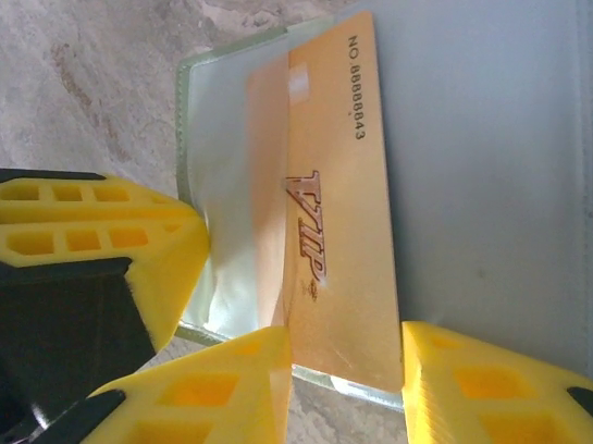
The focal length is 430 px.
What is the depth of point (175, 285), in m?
0.131
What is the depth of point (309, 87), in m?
0.115
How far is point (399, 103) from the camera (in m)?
0.098
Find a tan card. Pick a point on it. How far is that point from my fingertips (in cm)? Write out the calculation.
Where the fingertips would meet: at (345, 344), depth ≈ 9.3 cm
Tan card: at (334, 172), depth ≈ 10.7 cm
Forward = object depth - fingertip depth = 10.7 - 9.3 = 1.4 cm
Right of the fingertips ≈ -0.3 cm
Down from the fingertips ≈ -3.8 cm
Straight-line distance = √(forward² + right² + down²) = √(1.4² + (-0.3)² + (-3.8)²) = 4.1 cm
